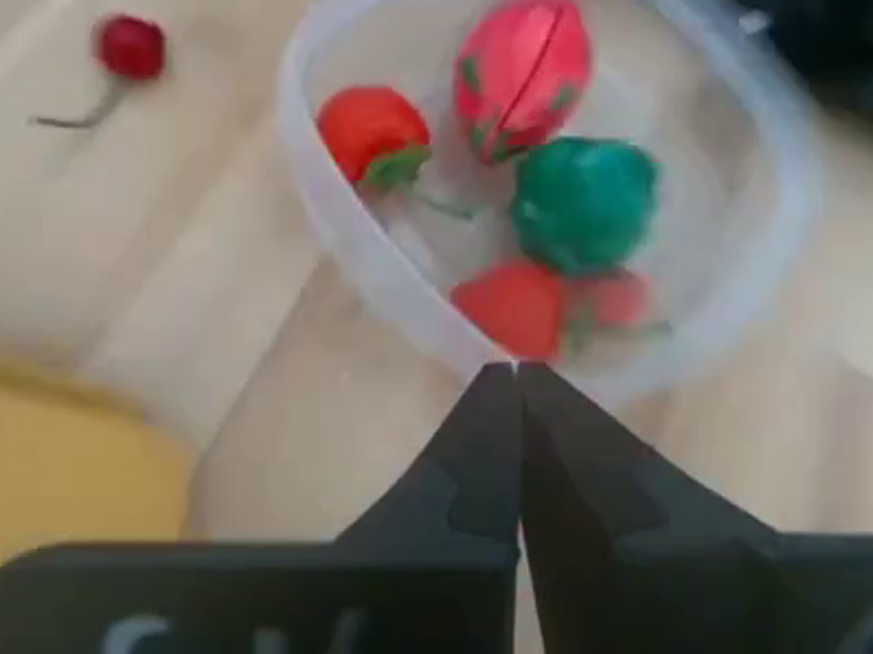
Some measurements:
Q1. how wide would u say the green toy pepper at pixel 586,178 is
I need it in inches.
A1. around 1.8 in

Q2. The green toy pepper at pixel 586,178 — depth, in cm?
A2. around 23.2 cm

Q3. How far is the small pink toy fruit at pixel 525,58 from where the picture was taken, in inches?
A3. around 9.6 in

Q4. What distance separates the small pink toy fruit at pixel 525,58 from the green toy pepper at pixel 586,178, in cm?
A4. around 4.9 cm

